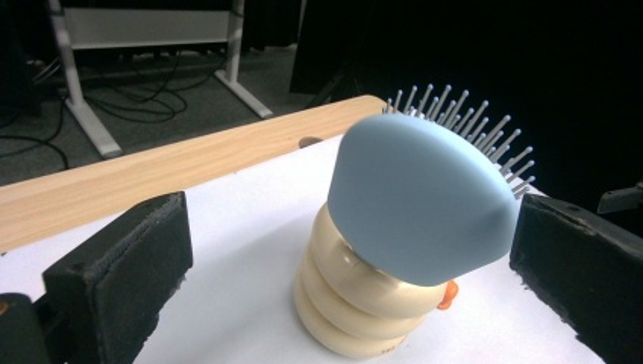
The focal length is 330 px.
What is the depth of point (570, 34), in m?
0.98
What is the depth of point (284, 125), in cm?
50.4
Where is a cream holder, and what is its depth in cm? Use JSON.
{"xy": [363, 308], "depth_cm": 20.7}
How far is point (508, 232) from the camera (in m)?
0.12
